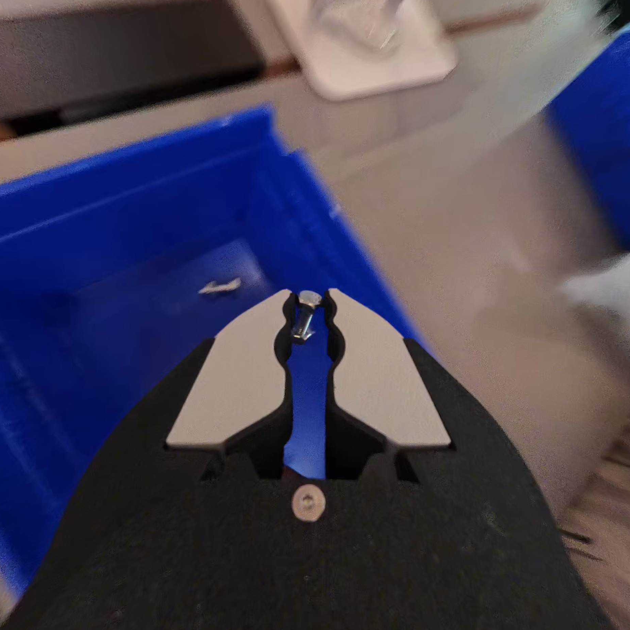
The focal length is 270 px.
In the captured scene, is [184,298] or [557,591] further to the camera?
[184,298]

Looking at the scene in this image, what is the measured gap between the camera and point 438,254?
0.326 m

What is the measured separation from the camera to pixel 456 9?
16.44 inches

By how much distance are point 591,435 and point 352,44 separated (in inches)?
22.31

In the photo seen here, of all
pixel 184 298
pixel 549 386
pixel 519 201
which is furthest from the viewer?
pixel 519 201

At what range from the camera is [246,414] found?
0.069 m

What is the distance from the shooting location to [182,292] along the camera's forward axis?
9.29 inches

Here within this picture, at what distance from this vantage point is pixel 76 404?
0.182 metres

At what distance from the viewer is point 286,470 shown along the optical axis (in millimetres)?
234

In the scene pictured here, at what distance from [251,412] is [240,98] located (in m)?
0.342

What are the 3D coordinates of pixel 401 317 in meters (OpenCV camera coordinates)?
(0.056, 0.002, 0.178)

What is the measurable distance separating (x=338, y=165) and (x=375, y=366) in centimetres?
29.1

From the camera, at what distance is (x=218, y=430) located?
0.214 ft

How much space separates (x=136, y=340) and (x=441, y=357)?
29.6 cm

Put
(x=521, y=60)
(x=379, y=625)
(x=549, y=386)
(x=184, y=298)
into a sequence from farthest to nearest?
(x=521, y=60), (x=549, y=386), (x=184, y=298), (x=379, y=625)

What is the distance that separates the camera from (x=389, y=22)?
1.180ft

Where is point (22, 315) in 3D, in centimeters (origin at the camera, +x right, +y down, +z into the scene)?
(-19.2, 0.0, 17.7)

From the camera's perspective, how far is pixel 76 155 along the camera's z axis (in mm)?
234

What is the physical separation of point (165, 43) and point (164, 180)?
0.735 ft

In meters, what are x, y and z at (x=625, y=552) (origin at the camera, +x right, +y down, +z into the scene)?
(0.324, 0.248, 0.290)

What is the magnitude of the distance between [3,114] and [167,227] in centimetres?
17.5

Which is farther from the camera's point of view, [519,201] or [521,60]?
[521,60]

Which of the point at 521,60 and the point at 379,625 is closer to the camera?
the point at 379,625
